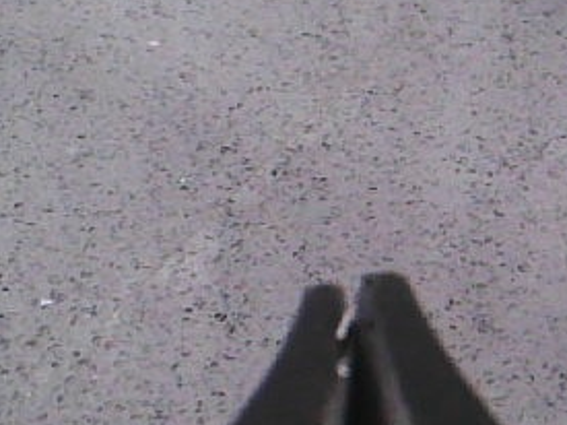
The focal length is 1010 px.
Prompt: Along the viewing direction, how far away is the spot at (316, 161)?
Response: 0.38 m

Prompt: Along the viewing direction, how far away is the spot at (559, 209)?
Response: 0.37 m

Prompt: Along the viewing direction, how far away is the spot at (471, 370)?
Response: 0.32 m

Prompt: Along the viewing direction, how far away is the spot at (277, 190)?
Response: 0.37 m

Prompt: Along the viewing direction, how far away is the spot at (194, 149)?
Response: 0.38 m

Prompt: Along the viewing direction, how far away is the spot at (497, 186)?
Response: 0.38 m

